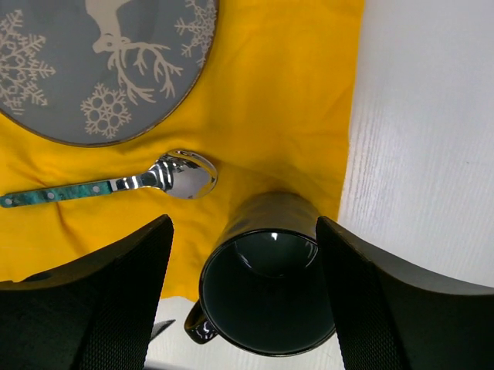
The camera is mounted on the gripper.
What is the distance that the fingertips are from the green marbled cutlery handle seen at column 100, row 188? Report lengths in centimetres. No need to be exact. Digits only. 16
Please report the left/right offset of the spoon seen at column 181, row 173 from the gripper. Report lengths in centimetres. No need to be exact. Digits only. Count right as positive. -5
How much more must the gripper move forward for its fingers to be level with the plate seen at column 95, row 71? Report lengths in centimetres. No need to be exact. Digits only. 13
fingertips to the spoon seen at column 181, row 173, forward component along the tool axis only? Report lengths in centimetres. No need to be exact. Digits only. 7
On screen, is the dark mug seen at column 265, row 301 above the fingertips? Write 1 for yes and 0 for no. 0
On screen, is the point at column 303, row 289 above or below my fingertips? below
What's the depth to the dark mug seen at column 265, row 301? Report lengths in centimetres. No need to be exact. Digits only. 23
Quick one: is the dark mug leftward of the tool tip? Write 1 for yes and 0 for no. 0
